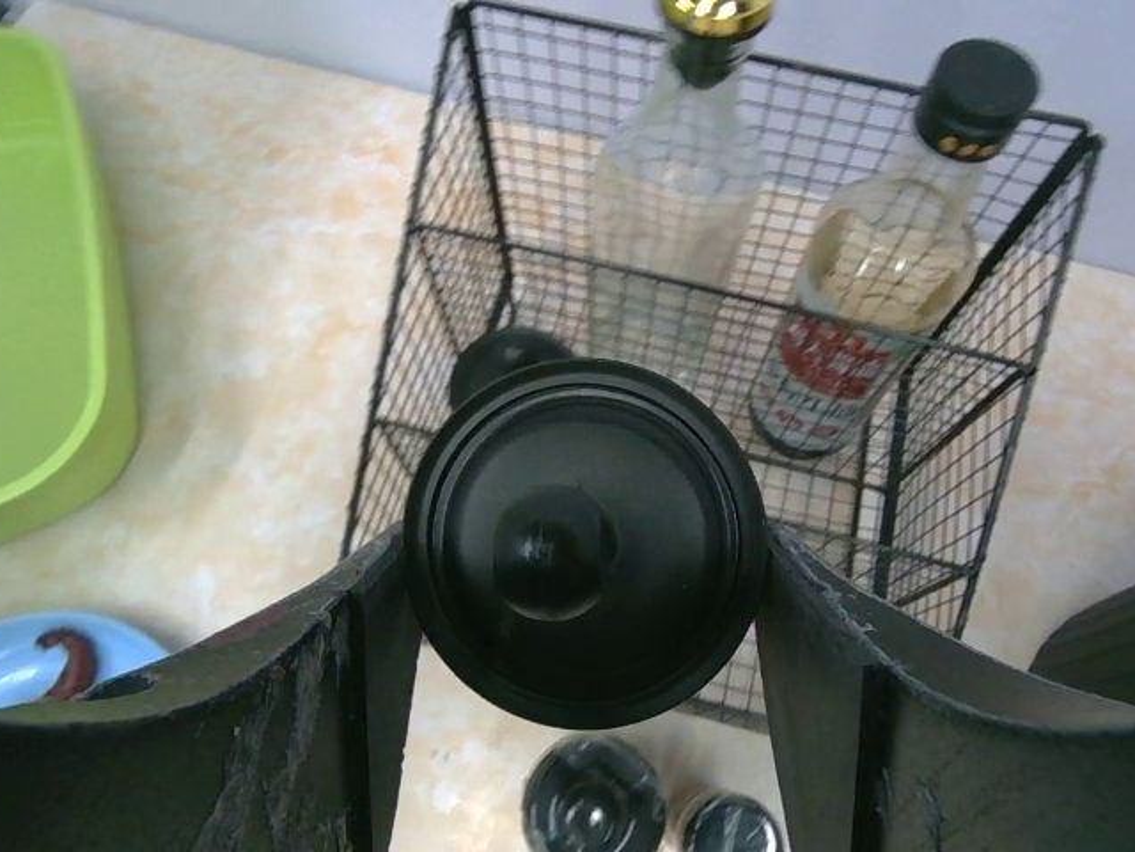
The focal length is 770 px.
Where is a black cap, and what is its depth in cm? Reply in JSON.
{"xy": [985, 80], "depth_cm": 22.4}
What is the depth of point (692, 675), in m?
0.126
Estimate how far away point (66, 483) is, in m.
0.409
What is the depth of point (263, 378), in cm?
49.7
